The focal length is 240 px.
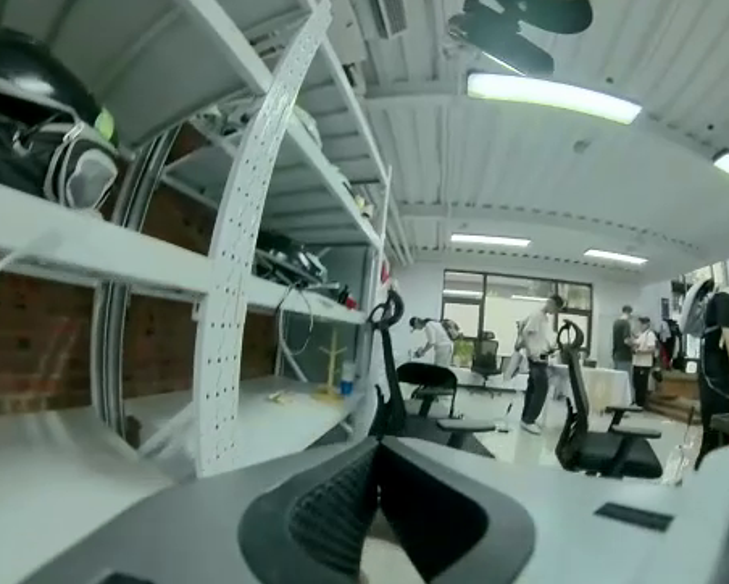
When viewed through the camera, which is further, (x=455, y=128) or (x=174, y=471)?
(x=455, y=128)

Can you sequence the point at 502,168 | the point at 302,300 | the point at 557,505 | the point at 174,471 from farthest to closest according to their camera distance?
the point at 502,168
the point at 302,300
the point at 174,471
the point at 557,505

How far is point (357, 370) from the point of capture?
1345 mm

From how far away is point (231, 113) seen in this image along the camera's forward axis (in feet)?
1.958

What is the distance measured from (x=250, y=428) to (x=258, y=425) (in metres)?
0.038

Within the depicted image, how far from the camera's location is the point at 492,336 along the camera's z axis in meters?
4.516

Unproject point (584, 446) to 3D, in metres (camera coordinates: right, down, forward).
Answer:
(1.082, 0.727, 0.787)

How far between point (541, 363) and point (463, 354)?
2323 millimetres

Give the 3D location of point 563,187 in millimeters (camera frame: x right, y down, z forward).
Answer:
(2389, -1329, 2366)

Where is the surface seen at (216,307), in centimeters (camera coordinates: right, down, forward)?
(-24.1, 2.1, 36.3)

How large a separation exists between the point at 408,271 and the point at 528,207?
2.686 metres

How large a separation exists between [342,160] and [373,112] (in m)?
1.189

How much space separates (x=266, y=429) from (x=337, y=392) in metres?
0.558

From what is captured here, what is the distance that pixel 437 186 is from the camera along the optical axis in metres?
3.003

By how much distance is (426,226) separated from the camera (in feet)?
13.653

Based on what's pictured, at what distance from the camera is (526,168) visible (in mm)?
2281

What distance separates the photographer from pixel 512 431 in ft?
7.063

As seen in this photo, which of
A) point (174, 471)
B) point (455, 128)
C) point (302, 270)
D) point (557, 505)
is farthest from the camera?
point (455, 128)

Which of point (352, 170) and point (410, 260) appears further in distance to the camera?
point (410, 260)

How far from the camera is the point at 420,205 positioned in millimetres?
3500

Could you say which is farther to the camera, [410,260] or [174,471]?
[410,260]

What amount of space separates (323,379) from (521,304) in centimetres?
465.1

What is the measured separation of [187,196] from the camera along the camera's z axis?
86.8 cm
